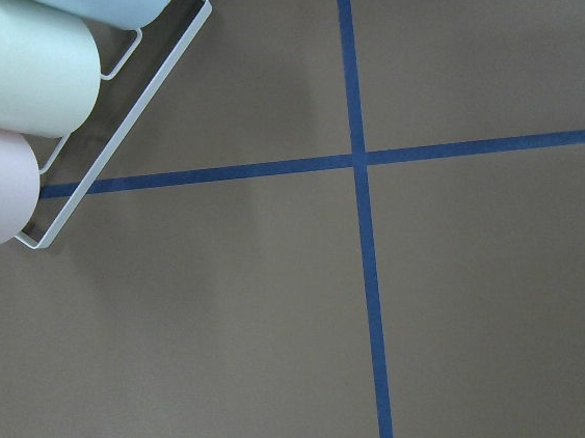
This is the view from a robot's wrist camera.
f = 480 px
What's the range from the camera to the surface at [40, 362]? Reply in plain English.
From the lens, the surface at [40, 362] is about 14.7 inches away.

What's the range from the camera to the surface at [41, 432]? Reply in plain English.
From the lens, the surface at [41, 432] is about 14.7 inches away.

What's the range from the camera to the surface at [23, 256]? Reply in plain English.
From the lens, the surface at [23, 256] is about 14.8 inches away.

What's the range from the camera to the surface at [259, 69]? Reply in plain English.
From the lens, the surface at [259, 69] is about 14.4 inches away.

